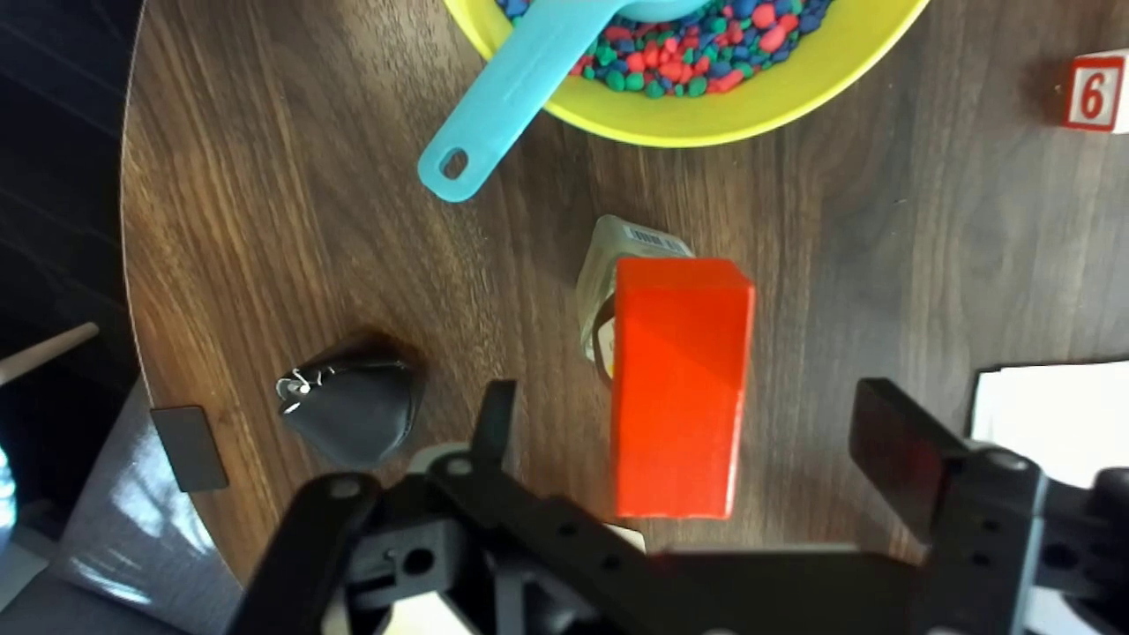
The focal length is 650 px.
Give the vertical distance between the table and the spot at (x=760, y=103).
Its height is 6.4 centimetres.
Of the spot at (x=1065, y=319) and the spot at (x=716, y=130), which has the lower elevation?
The spot at (x=1065, y=319) is lower.
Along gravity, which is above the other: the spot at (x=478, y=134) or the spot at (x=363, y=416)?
The spot at (x=478, y=134) is higher.
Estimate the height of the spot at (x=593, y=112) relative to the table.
It's 6.6 centimetres up.
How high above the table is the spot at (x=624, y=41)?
Its height is 4.4 centimetres.
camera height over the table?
It's 29.9 centimetres up.
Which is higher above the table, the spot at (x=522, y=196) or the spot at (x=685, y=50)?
It's the spot at (x=685, y=50).
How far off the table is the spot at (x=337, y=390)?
It's 5.0 centimetres up.
